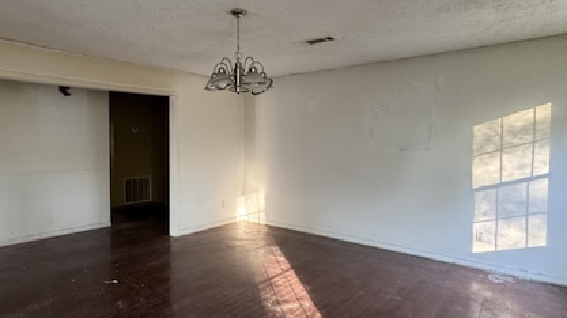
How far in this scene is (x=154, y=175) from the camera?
25.3 ft

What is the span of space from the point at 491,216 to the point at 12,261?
5.51 meters

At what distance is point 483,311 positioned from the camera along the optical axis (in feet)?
11.4

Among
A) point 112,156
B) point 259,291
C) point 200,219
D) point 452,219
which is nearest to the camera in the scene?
point 259,291

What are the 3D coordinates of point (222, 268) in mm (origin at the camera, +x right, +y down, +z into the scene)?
(-721, 1244, 4103)

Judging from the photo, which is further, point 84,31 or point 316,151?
point 316,151

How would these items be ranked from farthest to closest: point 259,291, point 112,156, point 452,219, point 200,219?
point 112,156
point 200,219
point 452,219
point 259,291

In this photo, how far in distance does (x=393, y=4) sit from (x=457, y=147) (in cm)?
232

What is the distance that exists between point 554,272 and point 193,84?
482cm

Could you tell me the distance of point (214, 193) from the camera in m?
5.87

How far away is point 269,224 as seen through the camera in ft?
20.6

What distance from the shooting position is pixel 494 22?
3.52 metres

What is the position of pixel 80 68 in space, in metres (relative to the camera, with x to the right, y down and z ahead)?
(-2.39, -1.07, 3.93)

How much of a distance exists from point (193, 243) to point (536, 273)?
3.87 meters

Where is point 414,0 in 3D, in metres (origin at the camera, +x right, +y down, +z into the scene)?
(0.93, -1.18, 2.87)

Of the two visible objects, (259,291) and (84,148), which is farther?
(84,148)

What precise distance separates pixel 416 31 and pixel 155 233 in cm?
433

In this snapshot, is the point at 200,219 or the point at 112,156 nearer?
the point at 200,219

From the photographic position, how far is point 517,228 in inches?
172

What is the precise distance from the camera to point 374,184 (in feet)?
17.3

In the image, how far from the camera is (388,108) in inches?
201

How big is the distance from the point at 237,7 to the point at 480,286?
3.59m

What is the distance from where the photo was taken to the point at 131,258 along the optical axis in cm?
421
